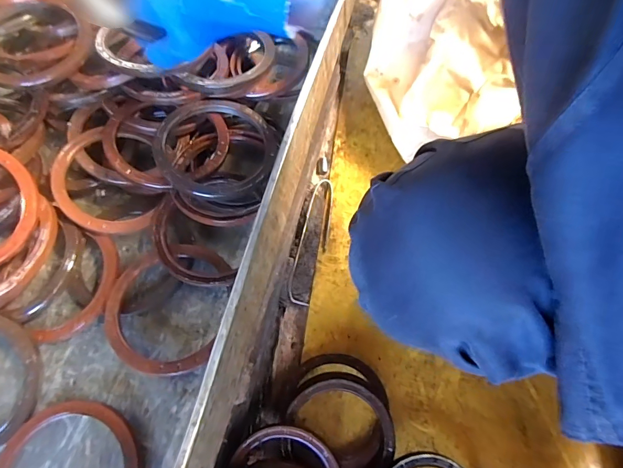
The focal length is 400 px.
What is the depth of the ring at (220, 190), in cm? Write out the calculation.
Endpoints: (152, 150), (276, 150)
Physical size ≈ 16.5 cm
Size in pixels = 276 − 152 = 124 px
Depth = focal length × physical size / size in pixels = 400 × 16.5 / 124 = 53.2 cm
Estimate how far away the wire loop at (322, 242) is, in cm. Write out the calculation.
Endpoints: (329, 179), (295, 305)
Physical size ≈ 21.2 cm
Size in pixels = √((329 − 295)² + (305 − 179)²) = 131 px
Depth = focal length × physical size / size in pixels = 400 × 21.2 / 131 = 64.7 cm
